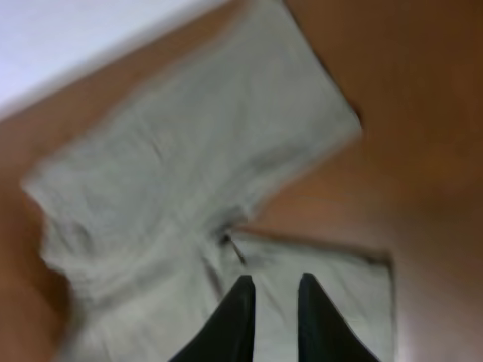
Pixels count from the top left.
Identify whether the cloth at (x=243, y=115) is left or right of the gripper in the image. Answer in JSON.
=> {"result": "left"}
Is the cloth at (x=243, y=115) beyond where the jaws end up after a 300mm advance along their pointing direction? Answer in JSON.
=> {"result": true}
